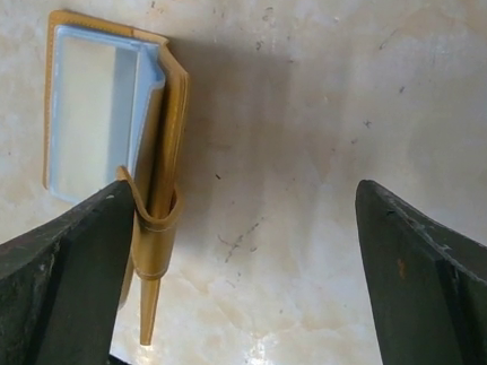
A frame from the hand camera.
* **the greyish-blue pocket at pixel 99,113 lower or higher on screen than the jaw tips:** Higher.
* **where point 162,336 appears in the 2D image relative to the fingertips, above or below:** Below.
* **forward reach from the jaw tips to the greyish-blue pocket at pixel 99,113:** 83 millimeters.
